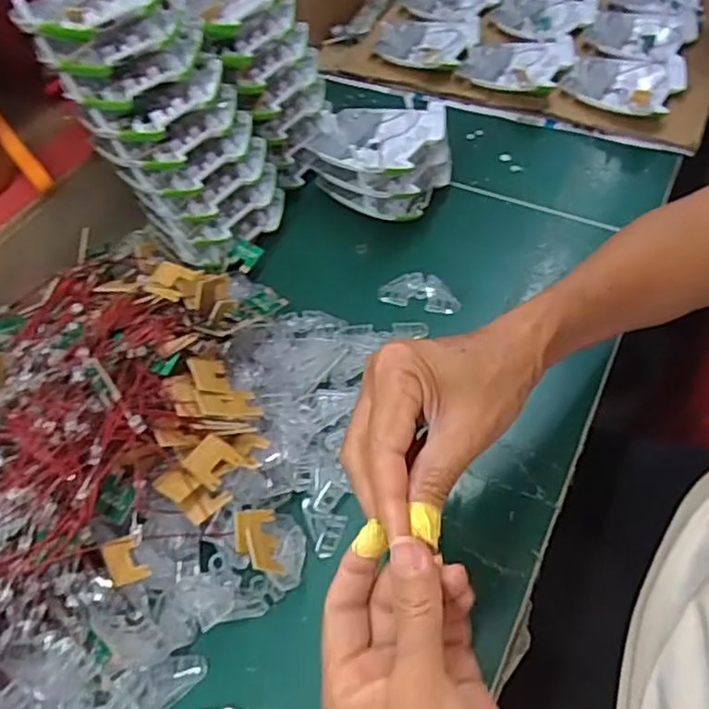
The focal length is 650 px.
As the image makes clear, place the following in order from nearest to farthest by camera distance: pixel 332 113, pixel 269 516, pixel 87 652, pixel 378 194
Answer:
pixel 87 652 < pixel 269 516 < pixel 378 194 < pixel 332 113

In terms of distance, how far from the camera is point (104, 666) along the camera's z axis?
0.38 meters

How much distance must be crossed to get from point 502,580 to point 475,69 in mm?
510

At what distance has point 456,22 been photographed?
2.293ft

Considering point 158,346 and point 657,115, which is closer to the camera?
point 158,346

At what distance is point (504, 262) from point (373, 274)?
110 millimetres

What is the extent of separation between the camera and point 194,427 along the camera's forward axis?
1.350 ft

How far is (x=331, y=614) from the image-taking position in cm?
30.1

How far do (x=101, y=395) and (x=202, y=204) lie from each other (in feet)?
0.66

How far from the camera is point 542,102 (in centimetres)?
61.5

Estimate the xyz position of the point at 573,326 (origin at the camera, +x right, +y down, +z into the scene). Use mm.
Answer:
(120, -15, 343)

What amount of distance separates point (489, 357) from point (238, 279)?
28.1cm

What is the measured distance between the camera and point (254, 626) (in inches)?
15.77

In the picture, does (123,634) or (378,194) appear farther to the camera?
(378,194)

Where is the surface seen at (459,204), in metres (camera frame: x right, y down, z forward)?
(0.095, -0.135, 0.564)

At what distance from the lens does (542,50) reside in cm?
63.2

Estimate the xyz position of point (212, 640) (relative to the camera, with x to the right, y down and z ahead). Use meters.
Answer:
(-0.079, 0.161, 0.397)

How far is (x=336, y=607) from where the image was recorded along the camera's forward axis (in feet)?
0.99

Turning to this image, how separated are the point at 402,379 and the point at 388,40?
53.7 cm

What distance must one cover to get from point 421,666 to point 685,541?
0.30 meters

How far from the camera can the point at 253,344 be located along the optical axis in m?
0.50

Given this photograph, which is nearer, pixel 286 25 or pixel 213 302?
pixel 213 302

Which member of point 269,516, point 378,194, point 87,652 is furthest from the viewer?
point 378,194
